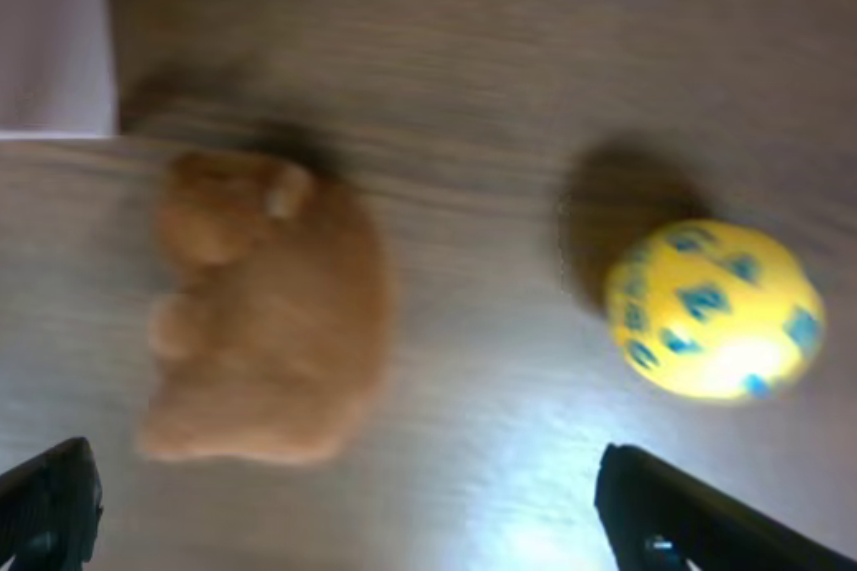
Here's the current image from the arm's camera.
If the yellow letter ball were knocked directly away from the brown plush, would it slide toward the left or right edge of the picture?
right
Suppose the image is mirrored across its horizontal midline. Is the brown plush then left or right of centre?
left
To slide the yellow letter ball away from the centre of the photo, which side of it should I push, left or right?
left
